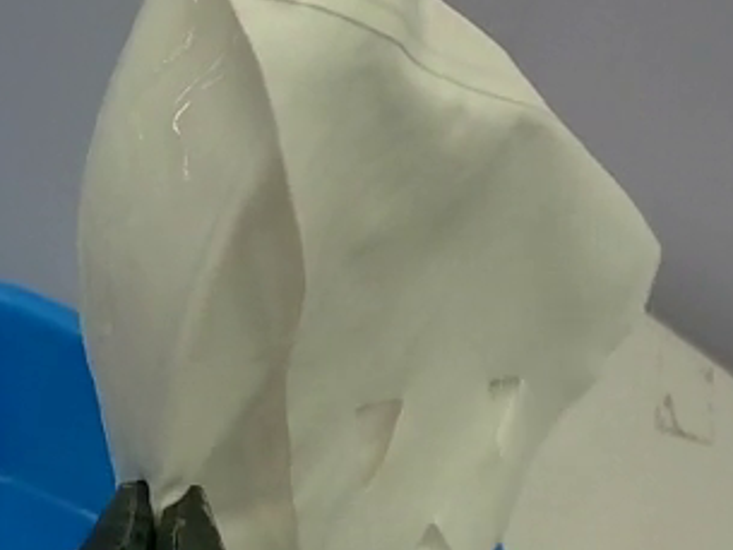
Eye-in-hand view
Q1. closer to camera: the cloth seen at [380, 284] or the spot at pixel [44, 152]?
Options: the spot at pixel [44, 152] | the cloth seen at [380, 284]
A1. the cloth seen at [380, 284]

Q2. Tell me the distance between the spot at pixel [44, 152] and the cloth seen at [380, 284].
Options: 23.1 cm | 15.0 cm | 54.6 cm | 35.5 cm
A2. 35.5 cm

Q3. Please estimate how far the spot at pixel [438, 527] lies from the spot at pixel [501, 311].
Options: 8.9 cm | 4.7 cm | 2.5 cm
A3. 4.7 cm

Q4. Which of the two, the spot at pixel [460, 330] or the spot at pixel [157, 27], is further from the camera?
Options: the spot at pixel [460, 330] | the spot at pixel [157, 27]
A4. the spot at pixel [460, 330]

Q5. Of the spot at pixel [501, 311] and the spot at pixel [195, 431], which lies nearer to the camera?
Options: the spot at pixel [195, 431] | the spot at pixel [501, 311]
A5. the spot at pixel [195, 431]

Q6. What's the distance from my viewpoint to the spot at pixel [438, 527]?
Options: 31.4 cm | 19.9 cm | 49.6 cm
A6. 19.9 cm

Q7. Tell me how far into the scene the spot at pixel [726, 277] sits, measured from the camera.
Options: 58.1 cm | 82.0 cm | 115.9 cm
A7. 82.0 cm

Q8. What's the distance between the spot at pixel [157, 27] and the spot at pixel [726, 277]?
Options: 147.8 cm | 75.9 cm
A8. 75.9 cm

